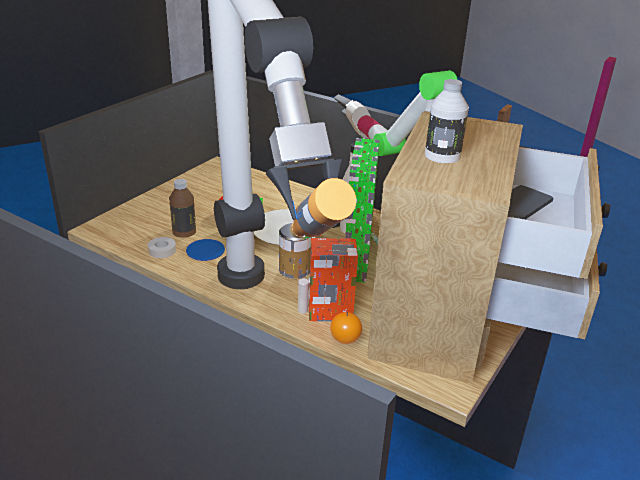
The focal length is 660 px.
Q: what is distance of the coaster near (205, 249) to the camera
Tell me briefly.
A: The range from the camera to the coaster near (205, 249) is 1.58 meters.
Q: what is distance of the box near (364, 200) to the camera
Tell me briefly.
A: The range from the camera to the box near (364, 200) is 1.39 meters.
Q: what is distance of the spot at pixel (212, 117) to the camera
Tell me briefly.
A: The range from the camera to the spot at pixel (212, 117) is 1.97 meters.
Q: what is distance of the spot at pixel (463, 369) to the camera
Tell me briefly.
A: The range from the camera to the spot at pixel (463, 369) is 1.22 meters.
